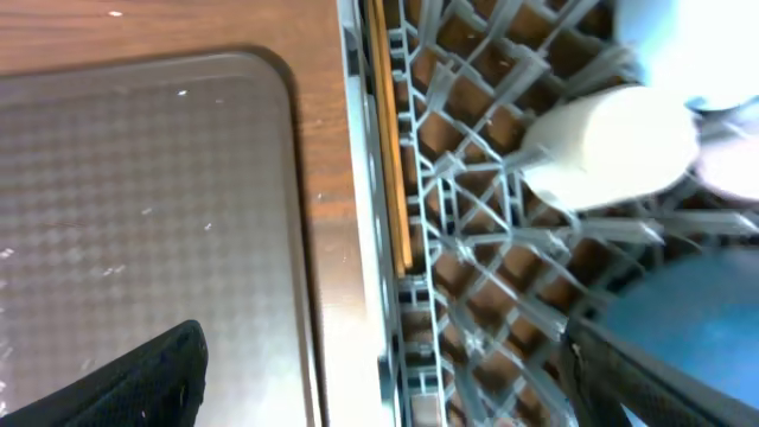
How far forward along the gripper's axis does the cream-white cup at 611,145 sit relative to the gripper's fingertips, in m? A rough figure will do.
0.13 m.
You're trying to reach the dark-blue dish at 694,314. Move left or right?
Right.
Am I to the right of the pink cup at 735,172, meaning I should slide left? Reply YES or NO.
NO.
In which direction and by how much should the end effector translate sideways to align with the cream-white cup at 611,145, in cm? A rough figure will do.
13 cm right.
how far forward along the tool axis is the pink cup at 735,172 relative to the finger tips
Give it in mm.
174 mm.
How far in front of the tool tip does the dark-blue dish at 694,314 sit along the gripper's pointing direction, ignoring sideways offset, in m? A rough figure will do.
0.10 m.
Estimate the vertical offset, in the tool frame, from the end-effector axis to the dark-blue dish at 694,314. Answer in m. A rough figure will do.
0.07 m down.
